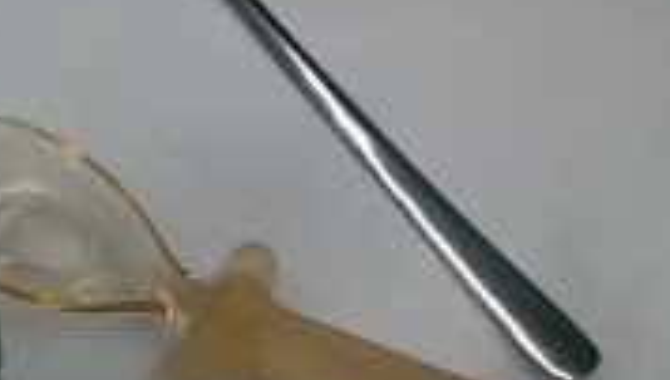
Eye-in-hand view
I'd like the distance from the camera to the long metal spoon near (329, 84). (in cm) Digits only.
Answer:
17.2
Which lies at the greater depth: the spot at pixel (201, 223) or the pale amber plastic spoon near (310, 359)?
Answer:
spot at pixel (201, 223)
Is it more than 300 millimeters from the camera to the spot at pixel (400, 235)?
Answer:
nope
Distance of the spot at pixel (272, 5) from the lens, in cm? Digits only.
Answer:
18.6
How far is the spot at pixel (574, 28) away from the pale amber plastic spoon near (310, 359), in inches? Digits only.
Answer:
4.5
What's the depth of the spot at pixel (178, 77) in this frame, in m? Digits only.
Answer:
0.169
